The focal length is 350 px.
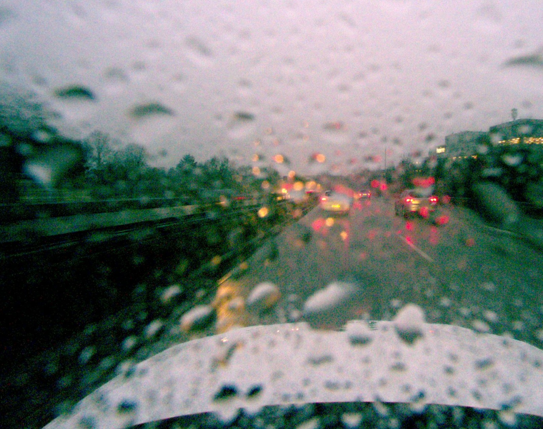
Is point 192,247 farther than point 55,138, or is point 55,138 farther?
point 55,138

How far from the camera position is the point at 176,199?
8.32 m

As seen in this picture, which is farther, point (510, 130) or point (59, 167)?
point (59, 167)

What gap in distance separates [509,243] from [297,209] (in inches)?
672

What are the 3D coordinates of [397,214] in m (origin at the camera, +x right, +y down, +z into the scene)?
(6.39, 0.05, 17.03)

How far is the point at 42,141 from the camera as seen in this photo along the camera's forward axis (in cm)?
2905

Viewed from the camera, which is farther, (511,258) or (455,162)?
(455,162)

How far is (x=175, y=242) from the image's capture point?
977cm

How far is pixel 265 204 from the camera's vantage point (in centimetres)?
1789

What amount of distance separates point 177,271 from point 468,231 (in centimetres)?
941

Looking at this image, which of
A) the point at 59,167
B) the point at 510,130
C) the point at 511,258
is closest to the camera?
the point at 511,258

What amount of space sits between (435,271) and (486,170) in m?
26.0

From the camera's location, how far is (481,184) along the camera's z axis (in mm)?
28223

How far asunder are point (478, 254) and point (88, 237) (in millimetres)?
7527

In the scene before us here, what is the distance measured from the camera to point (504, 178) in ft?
78.6

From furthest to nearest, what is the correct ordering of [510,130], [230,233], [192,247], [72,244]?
1. [510,130]
2. [230,233]
3. [192,247]
4. [72,244]

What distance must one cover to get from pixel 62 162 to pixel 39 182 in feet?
18.5

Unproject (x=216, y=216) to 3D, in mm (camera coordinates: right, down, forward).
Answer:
(-1500, 27, 11080)

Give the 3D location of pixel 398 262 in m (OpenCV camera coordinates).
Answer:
(2.67, 0.99, 7.09)

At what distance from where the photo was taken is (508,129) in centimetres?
2434

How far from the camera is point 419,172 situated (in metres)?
16.6

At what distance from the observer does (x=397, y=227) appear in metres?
17.0

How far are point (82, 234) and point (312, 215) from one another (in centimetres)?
1421
